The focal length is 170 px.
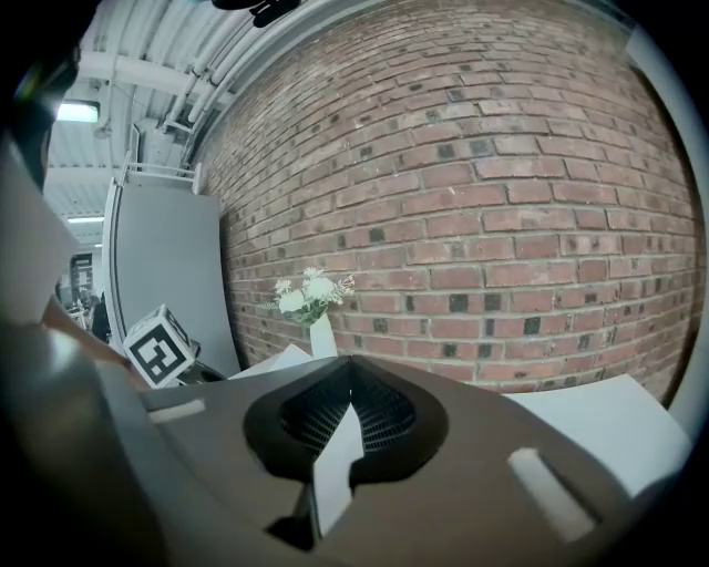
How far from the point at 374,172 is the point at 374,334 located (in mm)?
435

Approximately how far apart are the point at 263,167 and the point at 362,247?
60.8 cm

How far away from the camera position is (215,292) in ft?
2.246

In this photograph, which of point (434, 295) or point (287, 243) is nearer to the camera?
point (434, 295)

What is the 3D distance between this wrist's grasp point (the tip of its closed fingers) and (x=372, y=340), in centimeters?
36.7

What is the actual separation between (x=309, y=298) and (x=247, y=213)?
59.7 cm

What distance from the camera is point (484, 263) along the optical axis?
0.306 m

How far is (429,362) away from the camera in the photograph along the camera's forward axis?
0.380 metres

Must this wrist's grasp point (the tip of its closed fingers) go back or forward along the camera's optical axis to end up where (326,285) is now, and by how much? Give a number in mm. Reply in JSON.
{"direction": "forward", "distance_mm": 304}

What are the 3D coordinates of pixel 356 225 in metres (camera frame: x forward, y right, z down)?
(0.437, 0.005, -0.142)

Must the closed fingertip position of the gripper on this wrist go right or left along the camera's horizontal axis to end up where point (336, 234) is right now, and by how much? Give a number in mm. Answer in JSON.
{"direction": "left", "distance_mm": 44}

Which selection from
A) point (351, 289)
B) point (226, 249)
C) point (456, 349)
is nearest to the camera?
point (456, 349)

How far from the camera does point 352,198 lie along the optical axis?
0.429 metres

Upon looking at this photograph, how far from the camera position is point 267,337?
0.691 metres

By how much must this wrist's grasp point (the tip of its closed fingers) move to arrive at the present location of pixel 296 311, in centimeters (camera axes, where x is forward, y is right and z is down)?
(28.3, -13.3, 2.8)

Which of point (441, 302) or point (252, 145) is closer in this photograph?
point (441, 302)

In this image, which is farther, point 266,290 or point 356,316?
point 266,290

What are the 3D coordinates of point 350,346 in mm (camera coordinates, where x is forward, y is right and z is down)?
(484, -11, 205)

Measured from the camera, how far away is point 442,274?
13.80 inches

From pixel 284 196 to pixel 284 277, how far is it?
29.8 cm

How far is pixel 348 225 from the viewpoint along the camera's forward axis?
1.456 feet

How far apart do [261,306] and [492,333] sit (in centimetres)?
79.3

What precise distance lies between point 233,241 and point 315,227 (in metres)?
0.583

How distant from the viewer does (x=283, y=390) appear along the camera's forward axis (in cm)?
5.7

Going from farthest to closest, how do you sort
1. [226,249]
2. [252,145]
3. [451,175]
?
1. [226,249]
2. [252,145]
3. [451,175]

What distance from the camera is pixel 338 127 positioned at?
42.2 centimetres

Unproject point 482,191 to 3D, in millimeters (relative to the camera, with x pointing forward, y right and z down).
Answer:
(287, 279, -190)
